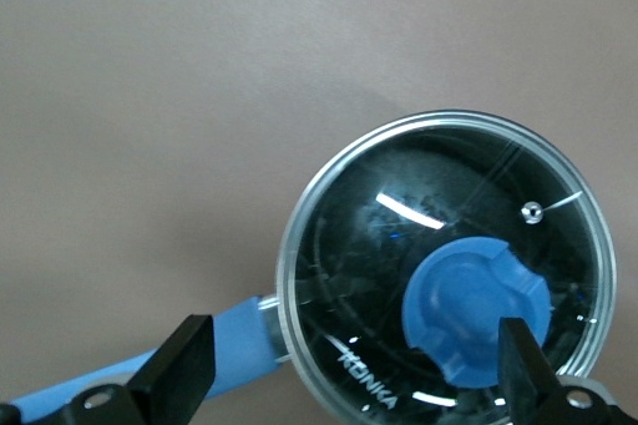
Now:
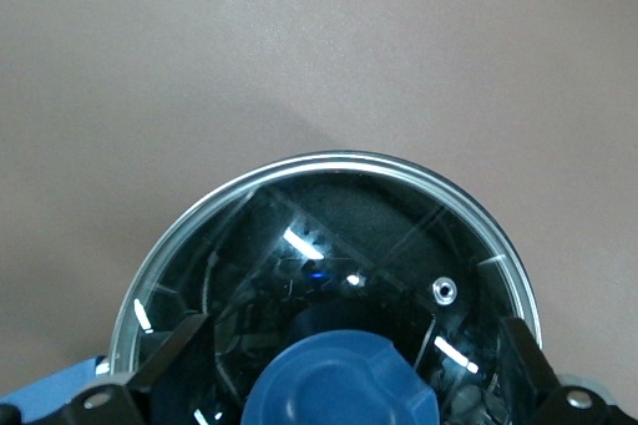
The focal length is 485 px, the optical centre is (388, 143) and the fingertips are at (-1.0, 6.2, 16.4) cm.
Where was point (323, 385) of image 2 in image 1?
[457, 282]
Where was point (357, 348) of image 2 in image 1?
[478, 251]
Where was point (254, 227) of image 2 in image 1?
[365, 186]
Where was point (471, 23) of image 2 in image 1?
out of view
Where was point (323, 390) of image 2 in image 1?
[457, 286]
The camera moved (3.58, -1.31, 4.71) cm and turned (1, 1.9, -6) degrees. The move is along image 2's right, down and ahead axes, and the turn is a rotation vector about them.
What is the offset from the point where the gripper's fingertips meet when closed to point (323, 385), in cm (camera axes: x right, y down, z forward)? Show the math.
Same point in image 1: (457, 282)
Lens distortion: small
With the camera's turn undone = (457, 282) rotated by (-1, -1.9, 6) degrees = (426, 296)
Disparity in x = 426 - 323 = 103 px
Pixels from centre = 426 - 388 = 38 px
Depth = (focal length · move right - pixels from centre · move ahead) / disparity = (485 · 3.58 - 38 · 4.71) / 103 = (1736.3 - 178.98) / 103 = 1557.32 / 103 = 15.1 cm
Right of the camera = (x - centre x) · depth / focal length = (323 - 388) · 15.1 / 485 = -2.0 cm
Down from the camera = (y - centre y) · depth / focal length = (385 - 143) · 15.1 / 485 = 7.5 cm
From the fingertips = (right, down, depth) - fingertips = (-2.0, 7.5, 15.1) - (-1.0, 6.2, 16.4) = (-1.0, 1.3, -1.3) cm
Between the fingers? maybe
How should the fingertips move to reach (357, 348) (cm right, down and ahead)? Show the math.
Same point in image 1: (478, 251)
Lens distortion: small
With the camera's turn undone = (478, 251) rotated by (-1, -1.9, 6) degrees = (450, 267)
Disparity in x = 450 - 357 = 93 px
Pixels from centre = 450 - 388 = 62 px
Depth = (focal length · move right - pixels from centre · move ahead) / disparity = (485 · 3.58 - 62 · 4.71) / 93 = (1736.3 - 292.02) / 93 = 1444.28 / 93 = 15.5 cm
Right of the camera = (x - centre x) · depth / focal length = (357 - 388) · 15.5 / 485 = -1.0 cm
Down from the camera = (y - centre y) · depth / focal length = (348 - 143) · 15.5 / 485 = 6.6 cm
From the fingertips = (right, down, depth) - fingertips = (-1.0, 6.6, 15.5) - (-1.0, 6.2, 16.4) = (0.0, 0.4, -0.9) cm
Between the fingers? yes
